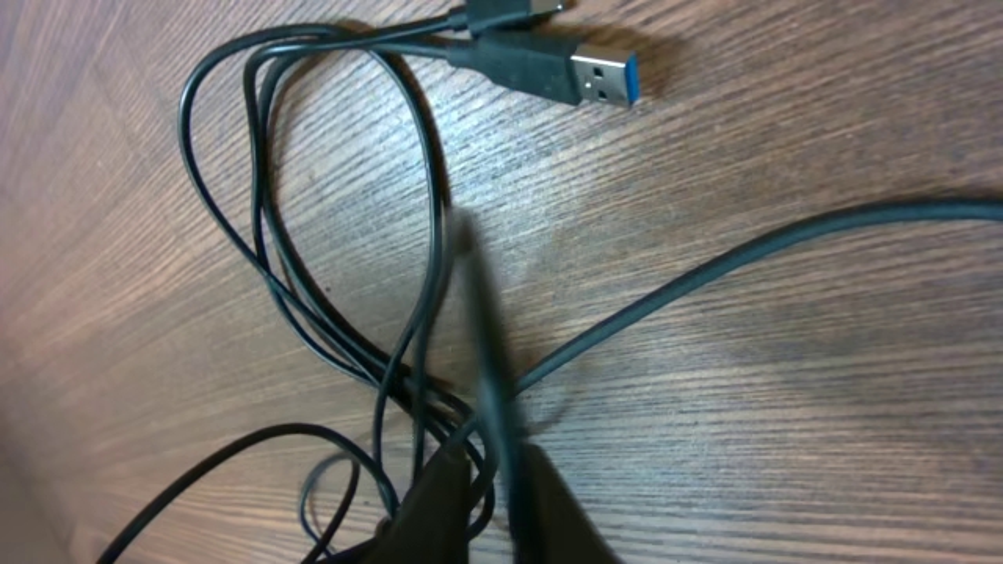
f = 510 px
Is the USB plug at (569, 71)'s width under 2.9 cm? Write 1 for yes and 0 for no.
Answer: 1
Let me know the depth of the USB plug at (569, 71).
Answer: 11.2 cm.
